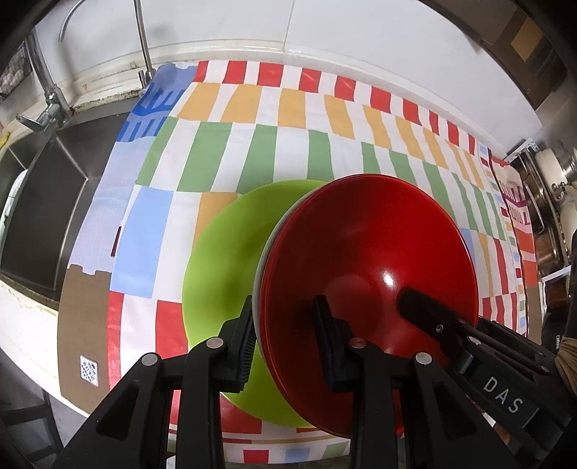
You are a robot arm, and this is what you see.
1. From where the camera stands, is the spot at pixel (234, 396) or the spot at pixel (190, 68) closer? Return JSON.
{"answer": "spot at pixel (234, 396)"}
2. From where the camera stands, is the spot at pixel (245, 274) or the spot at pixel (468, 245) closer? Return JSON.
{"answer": "spot at pixel (245, 274)"}
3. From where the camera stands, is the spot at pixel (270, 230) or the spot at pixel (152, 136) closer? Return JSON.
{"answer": "spot at pixel (270, 230)"}
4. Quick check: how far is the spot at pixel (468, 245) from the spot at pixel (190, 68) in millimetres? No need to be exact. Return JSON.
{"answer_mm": 524}
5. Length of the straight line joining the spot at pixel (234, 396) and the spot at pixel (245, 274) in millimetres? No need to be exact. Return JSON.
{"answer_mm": 95}
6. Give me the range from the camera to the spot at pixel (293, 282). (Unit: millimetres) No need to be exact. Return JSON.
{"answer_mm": 112}
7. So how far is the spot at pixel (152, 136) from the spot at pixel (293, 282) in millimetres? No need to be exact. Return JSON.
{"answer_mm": 259}
